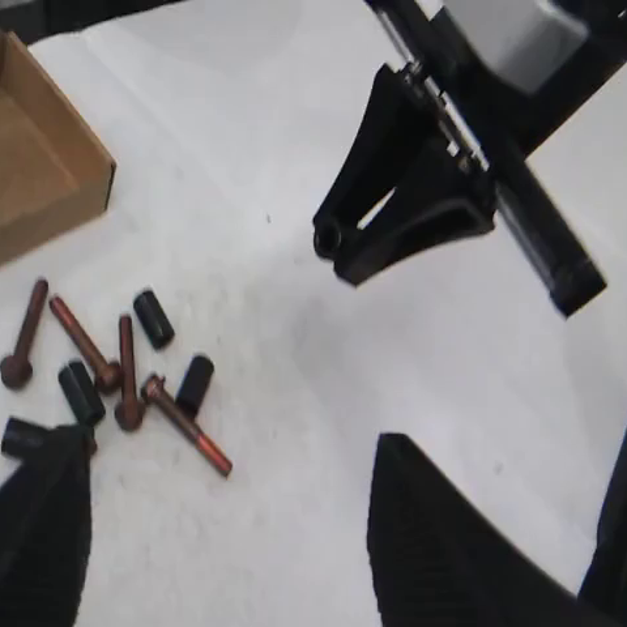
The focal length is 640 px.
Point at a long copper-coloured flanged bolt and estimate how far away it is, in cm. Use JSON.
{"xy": [154, 392], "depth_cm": 36.0}
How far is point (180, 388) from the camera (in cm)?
37.0
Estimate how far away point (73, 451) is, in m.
0.105
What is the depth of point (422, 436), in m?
0.404
